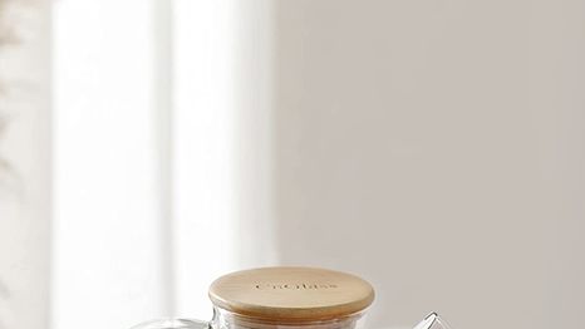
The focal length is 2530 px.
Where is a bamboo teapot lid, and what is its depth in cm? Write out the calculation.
Position in the image: (290, 294)
Edge pixels: (209, 294), (374, 295)
Apparent size = √((374 − 209)² + (295 − 294)²) = 165 px
Real size ≈ 9.3 cm
Distance = focal length × real size ÷ apparent size = 2530 × 9.3 ÷ 165 = 142.6 cm
